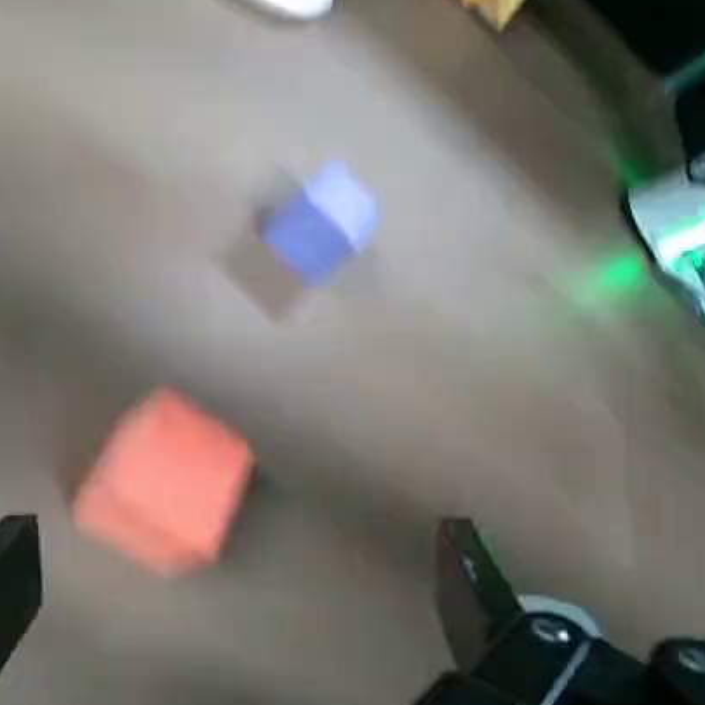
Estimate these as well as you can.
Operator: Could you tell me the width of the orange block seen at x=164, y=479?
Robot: 0.077 meters
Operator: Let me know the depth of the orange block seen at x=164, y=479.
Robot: 0.338 meters
